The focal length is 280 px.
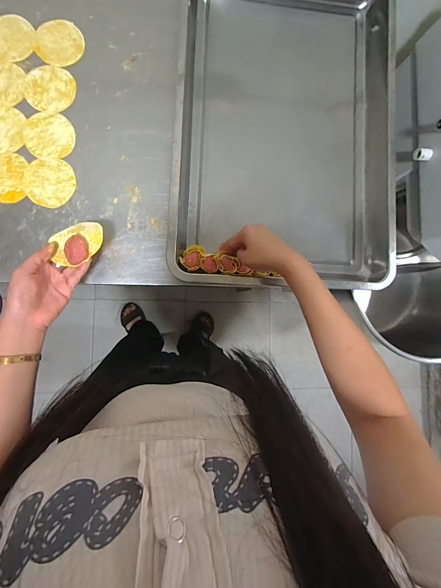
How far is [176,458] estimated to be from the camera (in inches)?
7.14

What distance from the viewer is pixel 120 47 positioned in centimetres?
46.6

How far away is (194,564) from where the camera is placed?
14.4 centimetres

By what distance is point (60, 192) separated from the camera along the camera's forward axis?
45.8 cm

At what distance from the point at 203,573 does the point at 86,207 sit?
0.482 m

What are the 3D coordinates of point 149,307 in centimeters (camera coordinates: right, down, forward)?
(-32.2, 5.2, 127.0)

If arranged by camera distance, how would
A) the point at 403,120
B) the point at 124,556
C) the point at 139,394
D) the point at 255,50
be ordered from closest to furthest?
the point at 124,556, the point at 139,394, the point at 255,50, the point at 403,120

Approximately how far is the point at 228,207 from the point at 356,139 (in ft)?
0.934

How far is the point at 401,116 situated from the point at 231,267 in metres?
0.553

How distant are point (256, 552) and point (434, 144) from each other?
2.367ft

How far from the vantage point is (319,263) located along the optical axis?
1.748 ft

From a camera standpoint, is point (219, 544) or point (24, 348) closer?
point (219, 544)

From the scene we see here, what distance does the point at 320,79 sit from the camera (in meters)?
0.520

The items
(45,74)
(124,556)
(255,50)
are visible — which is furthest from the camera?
(255,50)

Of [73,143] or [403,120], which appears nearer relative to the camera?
[73,143]

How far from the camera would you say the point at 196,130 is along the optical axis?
0.488 meters

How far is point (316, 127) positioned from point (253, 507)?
0.581 metres

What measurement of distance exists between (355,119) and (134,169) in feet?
1.410

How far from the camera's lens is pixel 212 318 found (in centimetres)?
129.7

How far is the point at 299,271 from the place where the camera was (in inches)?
14.34

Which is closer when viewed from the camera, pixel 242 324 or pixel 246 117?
pixel 246 117

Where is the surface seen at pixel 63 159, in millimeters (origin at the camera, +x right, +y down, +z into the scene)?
(-268, -231, 457)

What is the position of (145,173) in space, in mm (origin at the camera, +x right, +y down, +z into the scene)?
(-133, -215, 479)
